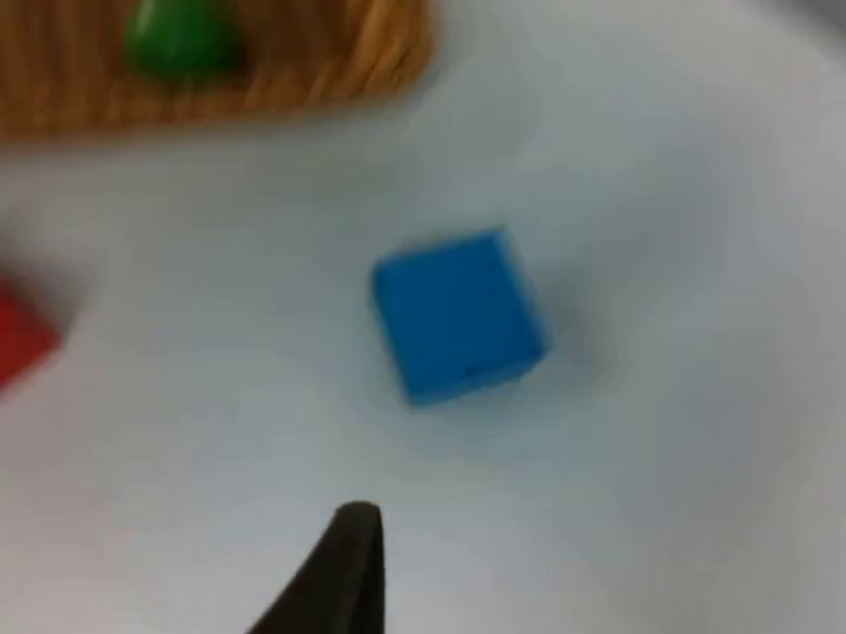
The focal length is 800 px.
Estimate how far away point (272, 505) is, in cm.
29.5
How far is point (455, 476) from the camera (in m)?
0.302
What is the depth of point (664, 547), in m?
0.300
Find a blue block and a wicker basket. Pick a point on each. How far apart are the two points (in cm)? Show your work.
Blue block: at (459, 320), depth ≈ 26.9 cm
Wicker basket: at (319, 53), depth ≈ 33.3 cm
Difference across the image ≈ 12.4 cm
Depth difference = 33.3 - 26.9 = 6.4 cm
Total distance = √(difference across the image² + depth difference²) = √(12.4² + 6.4²) = 14.0 cm
